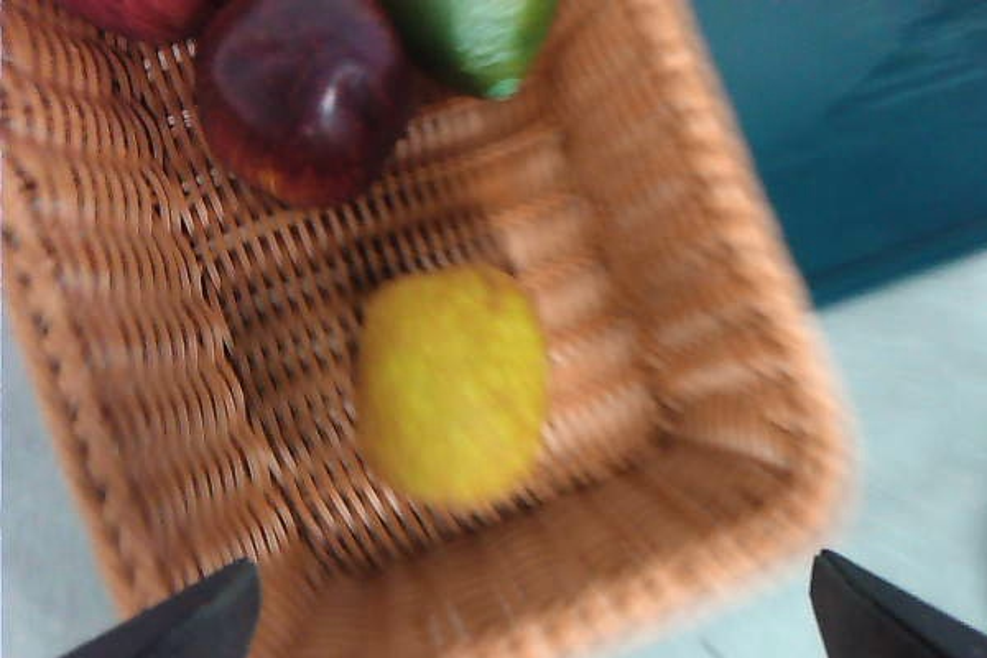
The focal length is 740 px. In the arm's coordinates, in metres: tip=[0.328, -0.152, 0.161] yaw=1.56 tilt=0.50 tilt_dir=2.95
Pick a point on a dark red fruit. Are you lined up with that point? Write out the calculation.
Dark red fruit: pixel (305, 81)
Spot straight below the gripper: (510, 537)
Offset right in the image ≈ -0.057 m
Offset up in the image ≈ 0.124 m
Image right, in the arm's axes = (cos(yaw), sin(yaw)) = (cos(1.56), sin(1.56)) = (0.011, 1.000)
Image up, in the arm's axes = (-sin(yaw), cos(yaw)) = (-1.000, 0.011)
Move = offset right × image right + offset up × image up = -0.057 × (0.011, 1.000) + 0.124 × (-1.000, 0.011) = (-0.125, -0.056) m
Target = tip + move = (0.328, -0.152) + (-0.125, -0.056) = (0.203, -0.208) m
Length of the move = √((-0.125)² + (-0.056)²) = 0.137 m
Lined up (within 0.02 m)? 0.137 ≥ 0.02, so no
